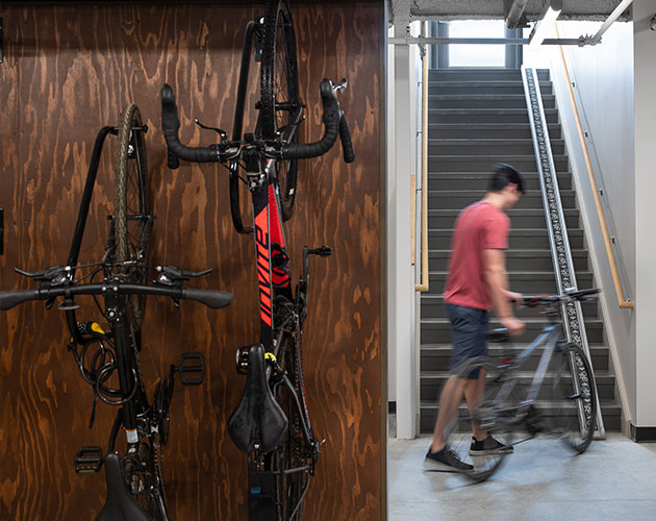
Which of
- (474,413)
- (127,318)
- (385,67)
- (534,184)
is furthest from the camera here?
(534,184)

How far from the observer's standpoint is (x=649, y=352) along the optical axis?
14.0 feet

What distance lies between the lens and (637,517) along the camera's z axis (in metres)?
3.00

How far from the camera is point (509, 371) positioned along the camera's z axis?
347 cm

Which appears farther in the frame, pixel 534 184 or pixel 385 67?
pixel 534 184

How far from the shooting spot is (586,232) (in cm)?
570

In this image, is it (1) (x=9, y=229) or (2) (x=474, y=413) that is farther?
(2) (x=474, y=413)

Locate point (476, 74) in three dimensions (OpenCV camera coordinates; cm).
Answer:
(186, -233, 826)

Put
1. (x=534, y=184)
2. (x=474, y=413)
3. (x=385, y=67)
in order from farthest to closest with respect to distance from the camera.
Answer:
(x=534, y=184) → (x=474, y=413) → (x=385, y=67)

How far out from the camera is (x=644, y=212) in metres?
4.25

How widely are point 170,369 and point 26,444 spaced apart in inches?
30.1

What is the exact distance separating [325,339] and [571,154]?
4.60m

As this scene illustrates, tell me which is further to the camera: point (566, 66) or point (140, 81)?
point (566, 66)

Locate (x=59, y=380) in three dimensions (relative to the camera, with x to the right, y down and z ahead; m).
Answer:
(-1.14, 0.51, 2.80)

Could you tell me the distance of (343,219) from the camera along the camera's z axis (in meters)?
2.81

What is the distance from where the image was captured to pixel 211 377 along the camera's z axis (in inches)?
111

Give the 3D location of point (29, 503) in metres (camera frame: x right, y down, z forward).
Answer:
(-1.27, 1.03, 2.80)

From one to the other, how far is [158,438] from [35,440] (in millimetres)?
807

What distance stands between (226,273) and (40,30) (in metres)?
1.30

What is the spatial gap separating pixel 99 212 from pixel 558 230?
4.21m

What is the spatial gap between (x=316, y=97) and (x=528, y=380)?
221cm

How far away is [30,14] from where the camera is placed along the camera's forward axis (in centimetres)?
280

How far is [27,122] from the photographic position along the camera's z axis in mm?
2787
